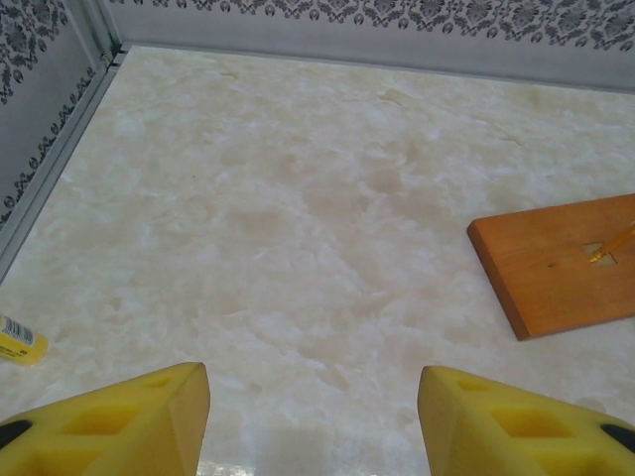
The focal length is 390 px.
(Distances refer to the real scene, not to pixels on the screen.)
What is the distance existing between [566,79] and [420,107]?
0.25 meters

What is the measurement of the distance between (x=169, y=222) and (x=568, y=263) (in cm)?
38.7

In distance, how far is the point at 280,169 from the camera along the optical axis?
0.43 m

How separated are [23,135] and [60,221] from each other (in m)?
0.15

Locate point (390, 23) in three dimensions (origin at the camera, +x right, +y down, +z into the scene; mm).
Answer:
(107, -292, 519)

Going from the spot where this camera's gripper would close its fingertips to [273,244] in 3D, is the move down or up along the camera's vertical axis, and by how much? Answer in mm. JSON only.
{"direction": "up", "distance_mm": 31}

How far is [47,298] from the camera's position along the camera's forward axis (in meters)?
0.35

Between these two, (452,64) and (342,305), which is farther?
(452,64)

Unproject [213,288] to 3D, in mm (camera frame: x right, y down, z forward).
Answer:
(-89, 43, 358)

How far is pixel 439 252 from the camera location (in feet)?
1.27

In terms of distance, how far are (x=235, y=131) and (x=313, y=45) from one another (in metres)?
0.20

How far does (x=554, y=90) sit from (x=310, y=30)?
34.4cm

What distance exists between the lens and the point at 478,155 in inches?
18.05

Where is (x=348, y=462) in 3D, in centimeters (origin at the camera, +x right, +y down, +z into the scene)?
(2.8, 16.6, 29.0)

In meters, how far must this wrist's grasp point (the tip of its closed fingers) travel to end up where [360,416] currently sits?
0.24

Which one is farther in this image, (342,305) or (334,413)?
(342,305)

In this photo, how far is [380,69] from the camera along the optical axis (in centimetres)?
53.3

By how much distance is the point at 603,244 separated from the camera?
361 millimetres

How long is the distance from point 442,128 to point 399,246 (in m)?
0.18

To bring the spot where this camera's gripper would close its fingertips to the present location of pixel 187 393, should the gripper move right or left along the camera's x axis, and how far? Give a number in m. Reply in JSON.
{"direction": "left", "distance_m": 0.026}

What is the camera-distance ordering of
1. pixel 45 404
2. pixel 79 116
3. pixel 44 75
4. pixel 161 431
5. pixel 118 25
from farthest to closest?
pixel 118 25 > pixel 79 116 > pixel 44 75 > pixel 45 404 > pixel 161 431

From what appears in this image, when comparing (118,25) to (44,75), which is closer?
(44,75)

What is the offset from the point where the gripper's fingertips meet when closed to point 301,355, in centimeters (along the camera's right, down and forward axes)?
(-0.9, 6.2, 23.6)

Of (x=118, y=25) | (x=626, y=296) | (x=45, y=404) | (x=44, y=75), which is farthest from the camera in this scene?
(x=118, y=25)

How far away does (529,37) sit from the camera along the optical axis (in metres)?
0.52

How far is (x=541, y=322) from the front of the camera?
1.090 feet

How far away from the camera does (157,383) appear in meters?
0.08
